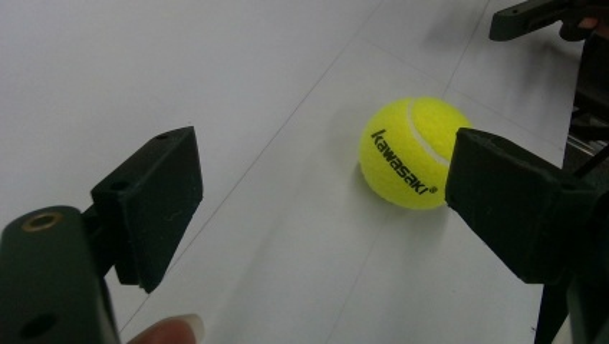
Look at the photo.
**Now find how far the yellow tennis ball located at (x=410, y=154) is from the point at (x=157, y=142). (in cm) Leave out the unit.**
12.1

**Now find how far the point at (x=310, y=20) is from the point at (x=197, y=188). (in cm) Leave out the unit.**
23.2

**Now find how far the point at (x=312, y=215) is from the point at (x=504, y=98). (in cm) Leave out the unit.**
21.5

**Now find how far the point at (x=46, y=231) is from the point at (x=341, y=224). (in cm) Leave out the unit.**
15.6

